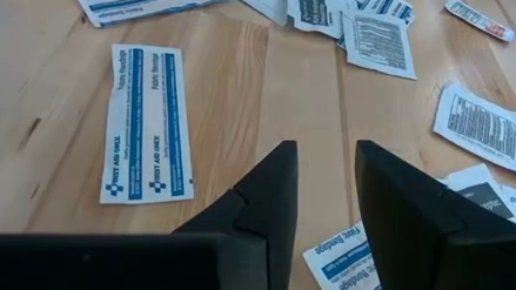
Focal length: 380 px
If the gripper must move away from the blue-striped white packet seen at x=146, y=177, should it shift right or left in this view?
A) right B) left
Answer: A
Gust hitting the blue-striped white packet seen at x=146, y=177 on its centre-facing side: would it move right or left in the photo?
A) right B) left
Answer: B
